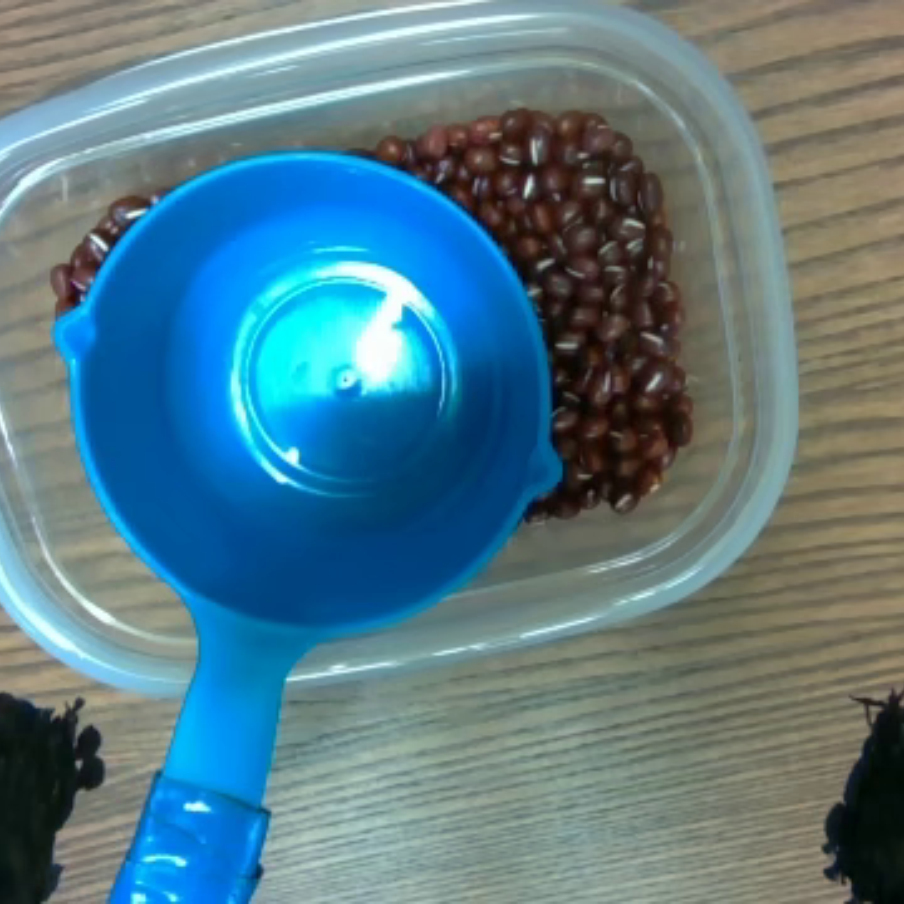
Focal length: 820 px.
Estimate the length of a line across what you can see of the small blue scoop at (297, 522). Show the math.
Actual span ≈ 7.4 cm
Endpoints: (126, 540), (529, 500)
Apparent span = √((529 − 126)² + (540 − 500)²) = 405 px
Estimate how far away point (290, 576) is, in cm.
16.1
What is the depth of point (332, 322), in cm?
18.0
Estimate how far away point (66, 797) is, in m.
0.10
